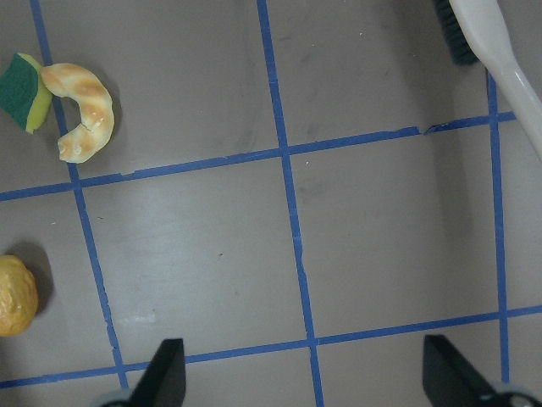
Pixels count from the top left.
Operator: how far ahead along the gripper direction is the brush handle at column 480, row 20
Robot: 9.2in
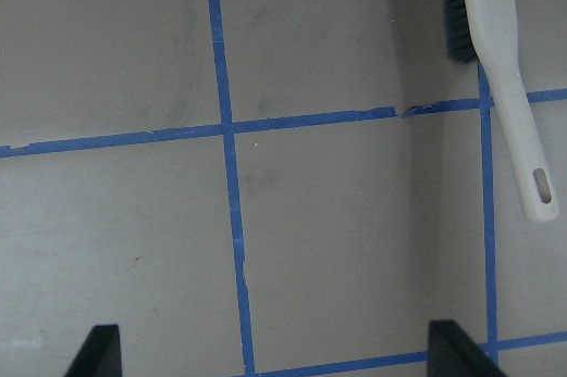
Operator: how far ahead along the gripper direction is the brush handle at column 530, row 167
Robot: 9.1in
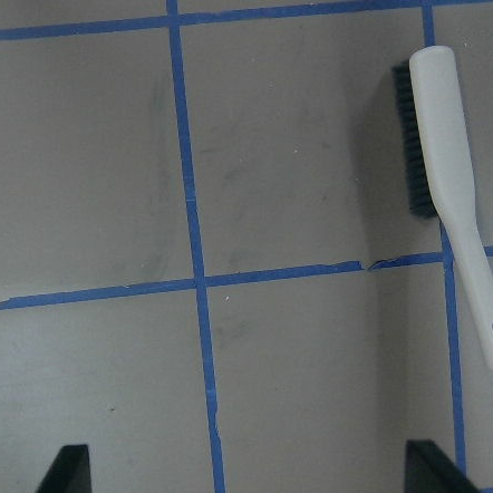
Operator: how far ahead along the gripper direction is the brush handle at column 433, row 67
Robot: 11.3in
